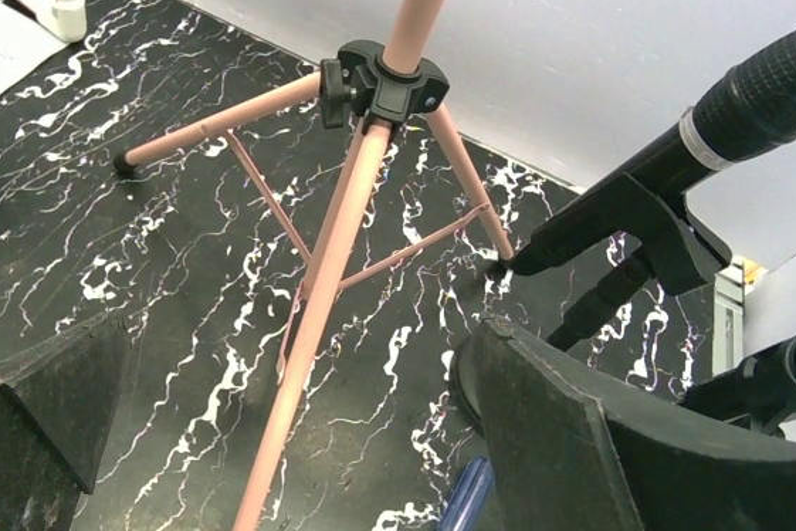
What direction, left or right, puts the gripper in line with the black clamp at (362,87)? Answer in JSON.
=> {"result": "right"}
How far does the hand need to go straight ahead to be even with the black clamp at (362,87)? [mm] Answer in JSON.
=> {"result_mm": 186}
